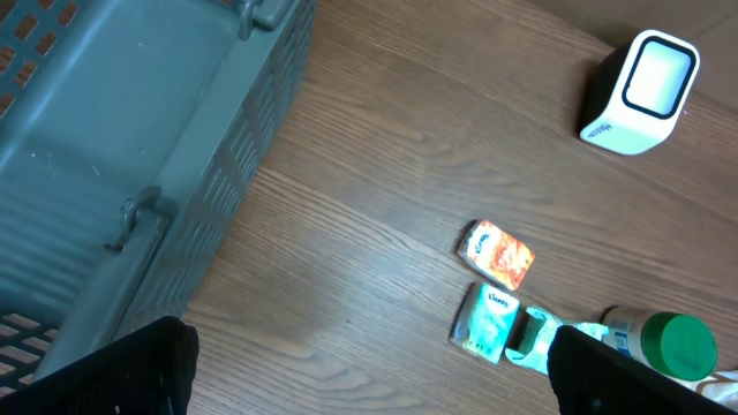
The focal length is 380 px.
The left/right gap between the gripper fingers and the snack bag at 496,254 measures 5.6 in right.
The alignment correction needed for the grey basket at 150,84 in the tool frame is 9.3 in left and 0.7 in up.
From the hand's current position, the jar is to the right.
